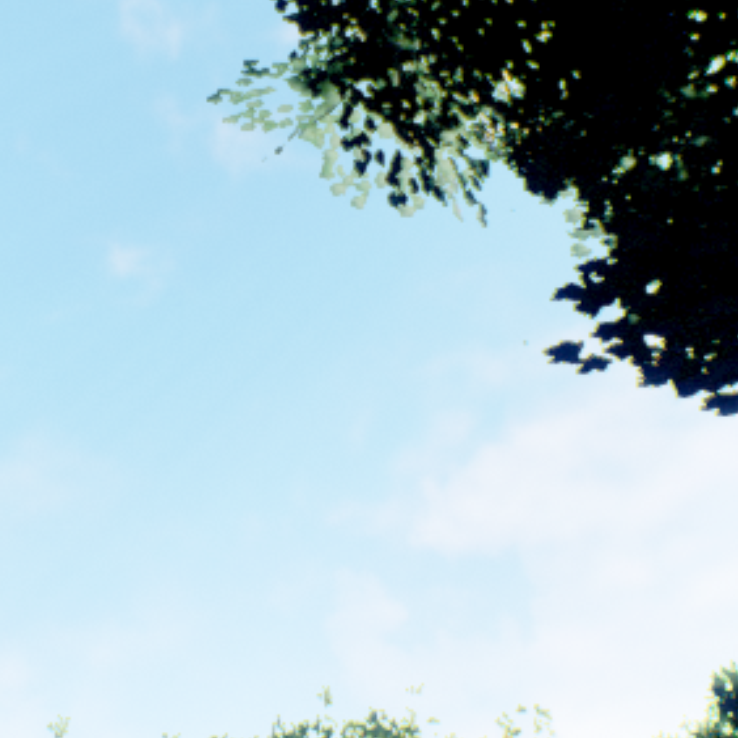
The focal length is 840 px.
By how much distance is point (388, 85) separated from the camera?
15868 millimetres

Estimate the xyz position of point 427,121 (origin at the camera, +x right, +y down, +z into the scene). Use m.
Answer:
(1.04, -4.87, 16.35)

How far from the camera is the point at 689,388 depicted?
375 inches

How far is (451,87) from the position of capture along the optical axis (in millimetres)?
14585

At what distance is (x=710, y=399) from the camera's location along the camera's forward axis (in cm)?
919

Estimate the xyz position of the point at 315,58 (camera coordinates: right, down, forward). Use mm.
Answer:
(-1098, -6162, 16031)

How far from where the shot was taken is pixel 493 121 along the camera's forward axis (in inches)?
559

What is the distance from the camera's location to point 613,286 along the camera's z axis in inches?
486

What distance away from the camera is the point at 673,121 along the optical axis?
13.7 m

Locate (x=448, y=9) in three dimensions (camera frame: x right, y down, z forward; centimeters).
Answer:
(121, -582, 1339)

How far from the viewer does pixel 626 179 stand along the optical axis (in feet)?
37.7

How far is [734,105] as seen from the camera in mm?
9426
